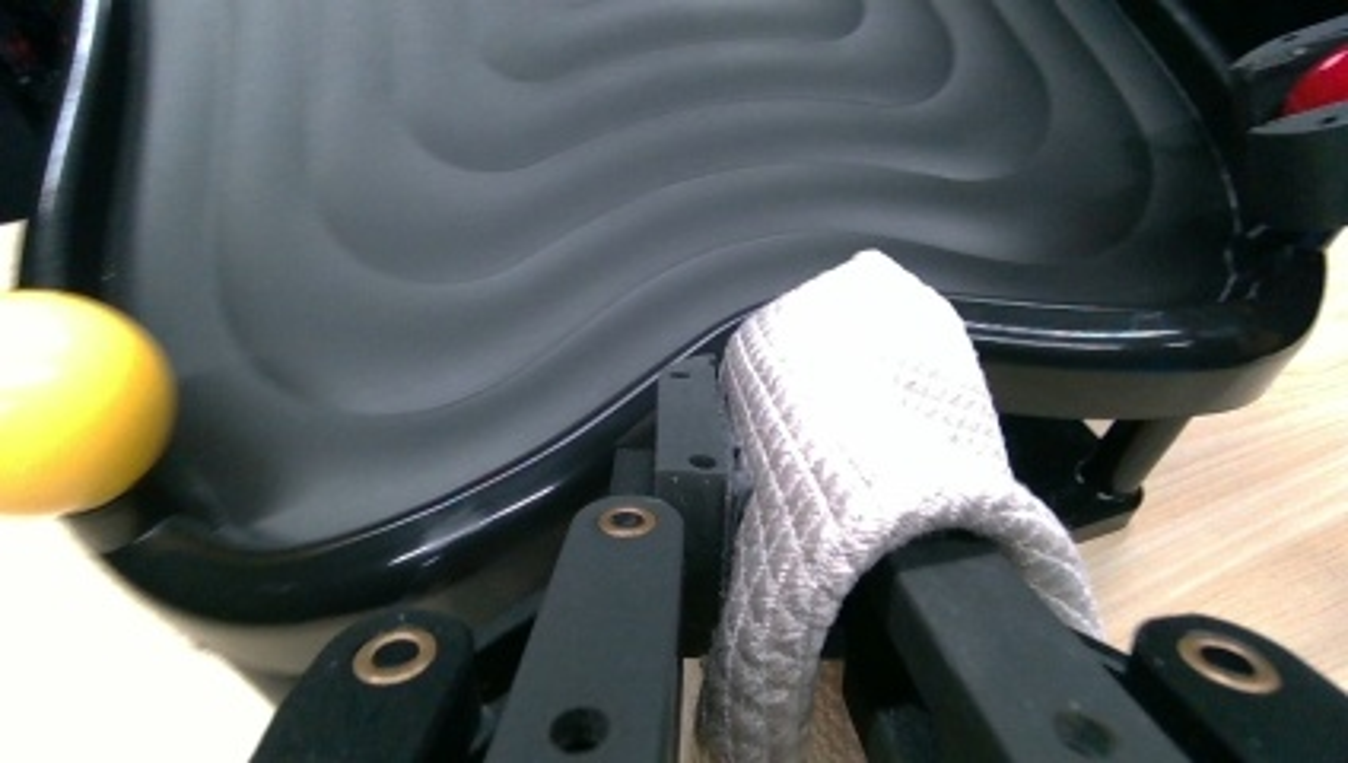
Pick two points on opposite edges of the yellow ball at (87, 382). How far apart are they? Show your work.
Real size ≈ 2.9 cm
Endpoints: (87, 300), (87, 507)
Size in pixels = 507 − 300 = 207 px
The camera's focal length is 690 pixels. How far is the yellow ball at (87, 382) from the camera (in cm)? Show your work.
Depth = focal length × real size ÷ size in pixels = 690 × 2.9 ÷ 207 = 9.7 cm
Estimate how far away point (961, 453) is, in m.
0.075
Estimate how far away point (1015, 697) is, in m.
0.052
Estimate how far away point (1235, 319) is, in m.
0.142
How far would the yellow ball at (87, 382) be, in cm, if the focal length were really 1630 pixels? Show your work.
Depth = focal length × real size ÷ size in pixels = 1630 × 2.9 ÷ 207 = 22.8 cm
